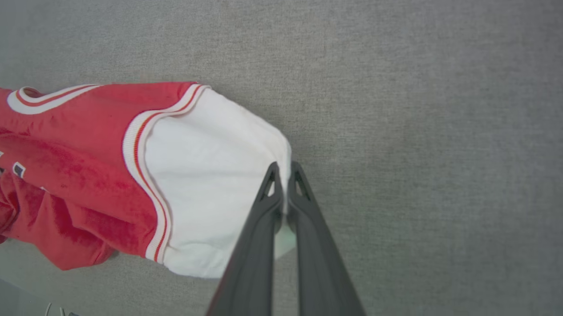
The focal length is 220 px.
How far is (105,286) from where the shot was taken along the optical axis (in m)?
0.19

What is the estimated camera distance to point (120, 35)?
211 mm

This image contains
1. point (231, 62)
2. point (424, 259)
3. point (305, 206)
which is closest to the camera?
point (305, 206)

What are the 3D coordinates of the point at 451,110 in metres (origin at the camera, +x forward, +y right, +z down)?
(0.132, 0.107, -0.030)

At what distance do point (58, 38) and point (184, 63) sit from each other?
20.7cm

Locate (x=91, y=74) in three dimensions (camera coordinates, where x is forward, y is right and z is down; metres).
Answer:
(0.212, -0.193, -0.085)

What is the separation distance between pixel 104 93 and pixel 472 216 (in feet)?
0.87

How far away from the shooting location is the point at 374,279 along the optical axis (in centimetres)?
13.5

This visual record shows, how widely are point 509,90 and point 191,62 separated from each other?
228mm

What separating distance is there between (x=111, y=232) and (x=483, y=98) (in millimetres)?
275

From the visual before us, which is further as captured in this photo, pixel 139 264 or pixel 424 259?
pixel 139 264

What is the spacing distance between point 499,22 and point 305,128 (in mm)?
147

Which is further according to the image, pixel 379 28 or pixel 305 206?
pixel 379 28

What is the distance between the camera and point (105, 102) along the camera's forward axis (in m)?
0.15

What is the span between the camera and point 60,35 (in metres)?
0.24

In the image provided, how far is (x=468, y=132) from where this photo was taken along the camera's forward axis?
12.9cm

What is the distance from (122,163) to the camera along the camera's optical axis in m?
0.14

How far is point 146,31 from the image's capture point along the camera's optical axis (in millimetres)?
202

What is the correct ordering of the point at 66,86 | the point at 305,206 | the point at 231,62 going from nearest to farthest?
the point at 305,206 < the point at 231,62 < the point at 66,86

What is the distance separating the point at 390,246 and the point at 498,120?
0.333 feet

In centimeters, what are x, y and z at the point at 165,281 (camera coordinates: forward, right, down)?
(17.3, -9.4, 10.0)

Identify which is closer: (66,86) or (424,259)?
(424,259)

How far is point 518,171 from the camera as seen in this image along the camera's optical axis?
4.75 inches
